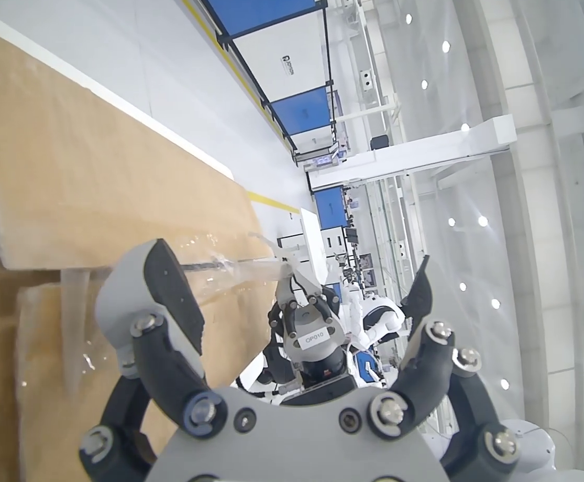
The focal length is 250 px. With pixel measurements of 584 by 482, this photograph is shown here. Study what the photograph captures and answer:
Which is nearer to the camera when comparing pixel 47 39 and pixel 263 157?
pixel 47 39

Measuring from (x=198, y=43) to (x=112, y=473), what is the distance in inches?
112.46

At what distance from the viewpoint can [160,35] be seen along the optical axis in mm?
1606

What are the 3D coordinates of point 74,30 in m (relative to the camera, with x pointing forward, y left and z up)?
(0.981, 0.913, 0.876)

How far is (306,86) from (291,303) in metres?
4.209

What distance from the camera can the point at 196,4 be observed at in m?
2.225

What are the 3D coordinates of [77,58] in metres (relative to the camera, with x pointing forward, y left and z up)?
(0.984, 0.887, 0.748)

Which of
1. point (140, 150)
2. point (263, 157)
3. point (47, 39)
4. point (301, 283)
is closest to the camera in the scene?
point (140, 150)

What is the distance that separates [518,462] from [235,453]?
2.068 feet

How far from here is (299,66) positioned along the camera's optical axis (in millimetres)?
3278

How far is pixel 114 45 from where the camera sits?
3.934 ft

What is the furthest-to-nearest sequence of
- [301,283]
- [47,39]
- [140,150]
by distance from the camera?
[47,39]
[301,283]
[140,150]

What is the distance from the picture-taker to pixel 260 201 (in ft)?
9.855

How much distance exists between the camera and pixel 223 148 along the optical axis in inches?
90.69

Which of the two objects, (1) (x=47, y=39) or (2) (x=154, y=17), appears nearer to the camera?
(1) (x=47, y=39)

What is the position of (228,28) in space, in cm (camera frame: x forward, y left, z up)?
(253.1, 66.9, 219.9)

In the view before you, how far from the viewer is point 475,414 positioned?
0.064 metres

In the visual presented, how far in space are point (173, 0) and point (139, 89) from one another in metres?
1.137

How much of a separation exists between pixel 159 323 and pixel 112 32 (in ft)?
5.793

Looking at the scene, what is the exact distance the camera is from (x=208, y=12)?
2394mm

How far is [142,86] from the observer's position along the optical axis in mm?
1357

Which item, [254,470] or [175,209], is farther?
[175,209]
